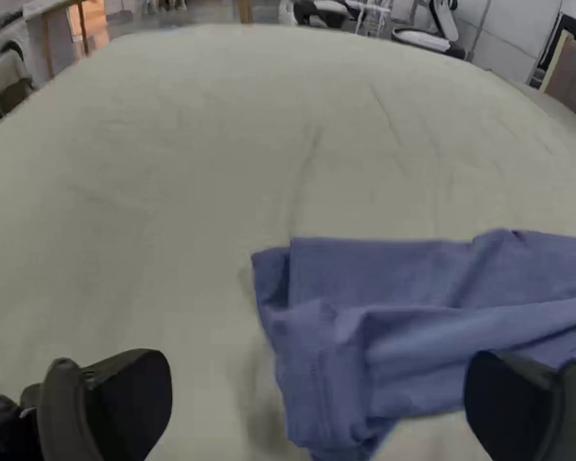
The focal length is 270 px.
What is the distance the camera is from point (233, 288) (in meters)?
0.182

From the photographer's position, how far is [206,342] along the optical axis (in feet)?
0.515

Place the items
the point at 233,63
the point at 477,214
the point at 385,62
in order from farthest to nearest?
the point at 385,62 > the point at 233,63 > the point at 477,214

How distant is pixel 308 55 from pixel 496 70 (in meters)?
3.040

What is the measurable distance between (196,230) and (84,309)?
4.26 inches

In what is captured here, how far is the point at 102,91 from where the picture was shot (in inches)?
16.38

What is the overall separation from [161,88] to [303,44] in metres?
0.424

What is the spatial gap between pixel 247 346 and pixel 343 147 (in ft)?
0.762

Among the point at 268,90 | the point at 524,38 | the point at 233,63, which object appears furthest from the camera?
the point at 524,38

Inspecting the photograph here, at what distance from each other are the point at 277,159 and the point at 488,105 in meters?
0.558

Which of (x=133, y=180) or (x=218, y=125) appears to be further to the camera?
(x=218, y=125)

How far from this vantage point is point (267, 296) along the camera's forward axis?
17.2 centimetres

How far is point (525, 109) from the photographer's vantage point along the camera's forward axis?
535 millimetres

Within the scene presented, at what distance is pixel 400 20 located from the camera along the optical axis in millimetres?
3663

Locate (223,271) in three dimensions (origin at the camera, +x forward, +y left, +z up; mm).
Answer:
(190, 46, -29)

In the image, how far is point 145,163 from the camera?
26.7cm

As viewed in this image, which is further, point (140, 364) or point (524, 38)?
point (524, 38)

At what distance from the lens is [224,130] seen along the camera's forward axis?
30.9 centimetres

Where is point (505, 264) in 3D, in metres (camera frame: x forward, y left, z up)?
(0.187, -0.187, -0.031)

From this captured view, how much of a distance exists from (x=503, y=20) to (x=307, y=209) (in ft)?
11.544

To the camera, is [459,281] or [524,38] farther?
[524,38]

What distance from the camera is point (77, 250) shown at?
19.3cm

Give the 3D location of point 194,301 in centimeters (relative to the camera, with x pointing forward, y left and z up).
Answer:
(17.4, 6.3, -4.7)
